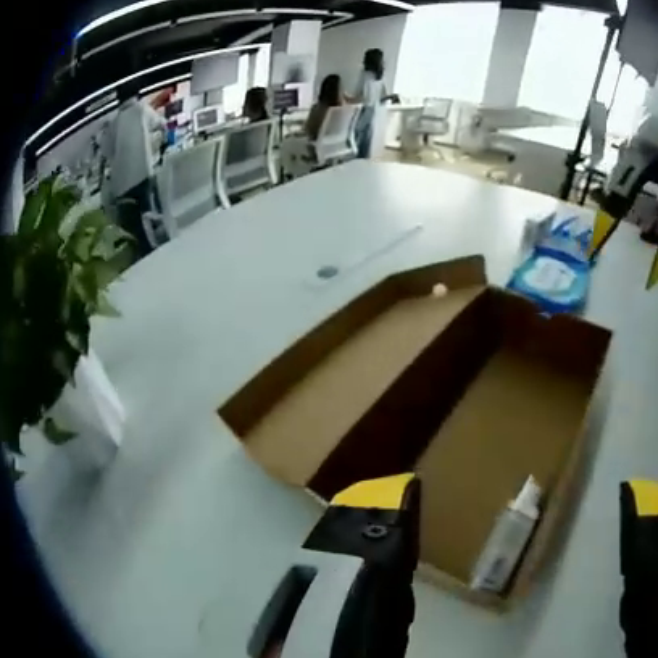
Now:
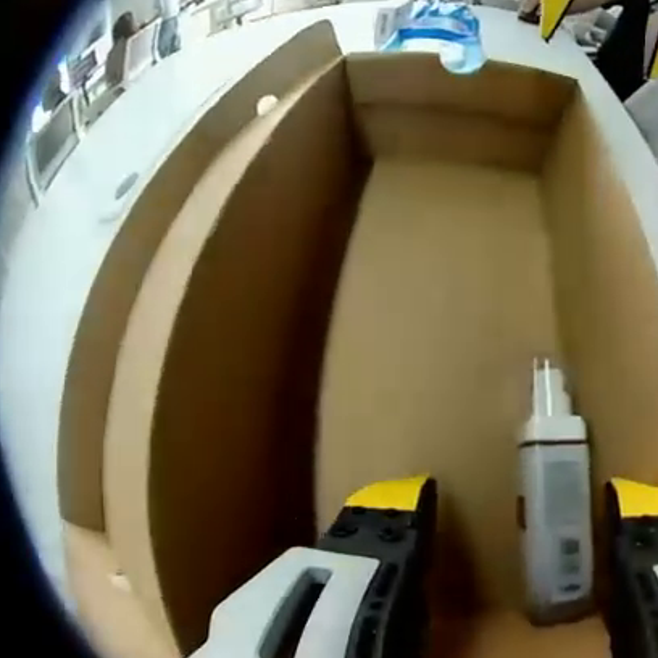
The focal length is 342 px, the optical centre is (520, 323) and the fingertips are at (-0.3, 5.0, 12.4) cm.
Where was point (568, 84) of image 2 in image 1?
[606, 335]
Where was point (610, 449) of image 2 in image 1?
[543, 527]
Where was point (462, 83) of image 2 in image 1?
[548, 323]
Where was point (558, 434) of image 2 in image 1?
[523, 511]
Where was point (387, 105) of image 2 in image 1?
[508, 322]
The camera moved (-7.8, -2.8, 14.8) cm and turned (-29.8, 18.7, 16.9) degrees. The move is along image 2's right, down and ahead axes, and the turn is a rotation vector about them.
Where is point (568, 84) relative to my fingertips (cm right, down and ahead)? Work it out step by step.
Match in image 1: (606, 335)
Lens distortion: large, but it mostly cancels out here
With the camera's turn undone = (606, 335) rotated by (29.8, -18.7, -16.9) degrees = (466, 134)
Shift in x = 466 − 568 = -102 px
Pixels from centre = 466 − 520 = -54 px
Depth = (focal length × move right − pixels from centre × move ahead) ÷ shift = (342 × (-7.8) − (-54) × 14.8) ÷ (-102) = (-2667.6 − (-799.2)) ÷ (-102) = -1868.4 ÷ (-102) = 18.3 cm
Right of the camera ≈ 3.2 cm
Down from the camera ≈ -15.8 cm
Offset = (right, down, depth) − fingertips = (3.2, -15.8, 18.3) − (-0.3, 5.0, 12.4) = (3.5, -20.8, 5.9) cm
Between the fingers? no
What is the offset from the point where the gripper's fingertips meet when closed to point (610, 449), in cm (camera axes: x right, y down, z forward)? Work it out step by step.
Match in image 1: (543, 527)
Lens distortion: too large to triangulate
Depth by eye ≈ 13.2 cm
Right of the camera ≈ 3.7 cm
Down from the camera ≈ 5.2 cm
Offset = (right, down, depth) − fingertips = (3.7, 5.2, 13.2) − (-0.3, 5.0, 12.4) = (4.0, 0.2, 0.8) cm
Between the fingers? maybe
